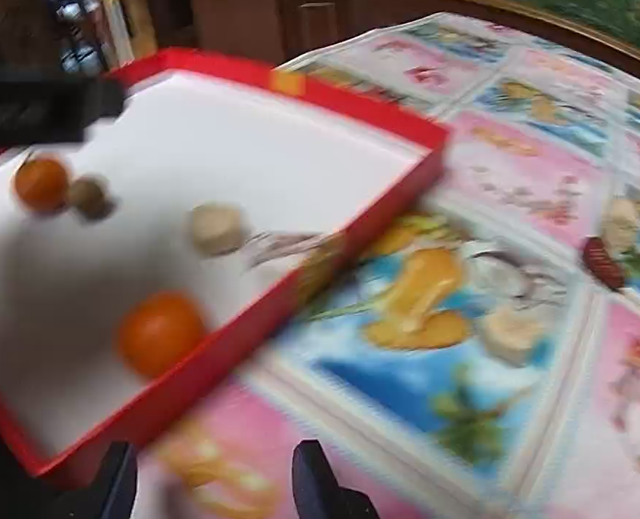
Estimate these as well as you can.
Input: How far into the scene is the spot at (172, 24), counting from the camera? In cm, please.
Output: 185.6 cm
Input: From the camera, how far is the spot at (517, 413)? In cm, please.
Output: 14.7 cm
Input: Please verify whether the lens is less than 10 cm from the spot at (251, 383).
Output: No
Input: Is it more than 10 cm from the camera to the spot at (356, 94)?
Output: Yes
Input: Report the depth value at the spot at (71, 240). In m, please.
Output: 0.199 m
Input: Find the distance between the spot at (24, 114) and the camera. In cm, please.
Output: 8.0 cm
